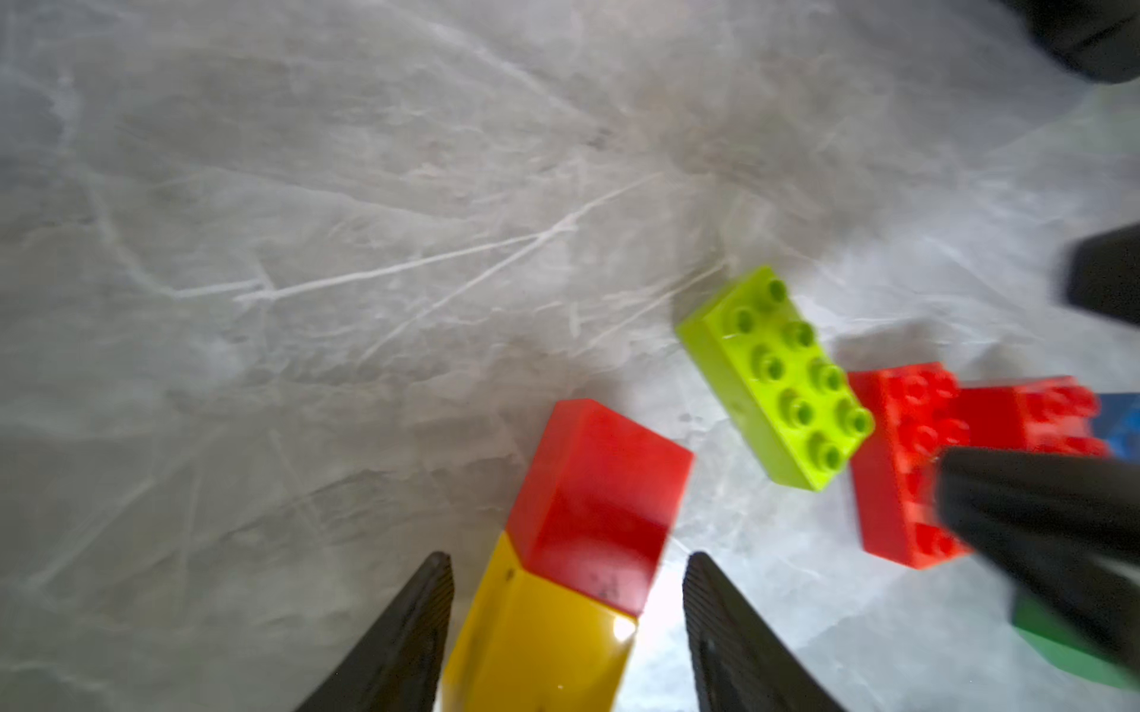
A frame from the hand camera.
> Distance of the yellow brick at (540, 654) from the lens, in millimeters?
around 85 mm
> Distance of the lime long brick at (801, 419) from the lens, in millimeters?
around 126 mm
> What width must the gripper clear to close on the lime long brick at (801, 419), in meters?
around 0.036 m
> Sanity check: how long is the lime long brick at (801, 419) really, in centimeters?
around 6.4 cm
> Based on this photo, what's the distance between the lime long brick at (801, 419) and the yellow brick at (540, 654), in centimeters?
around 9.8 cm
